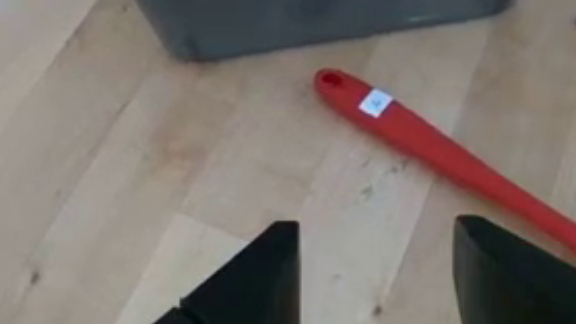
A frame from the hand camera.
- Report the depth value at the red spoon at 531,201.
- 10.2 inches
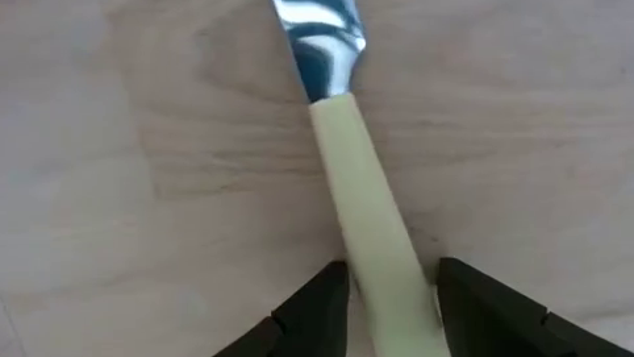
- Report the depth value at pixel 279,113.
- 4.0 inches
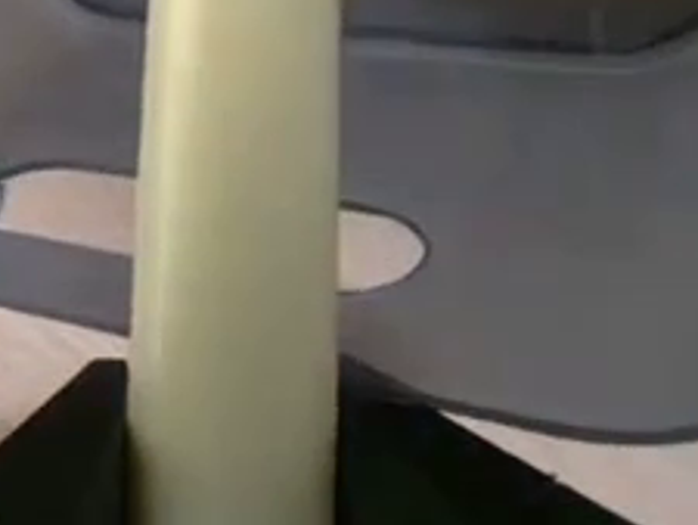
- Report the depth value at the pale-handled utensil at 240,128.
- 3.3 inches
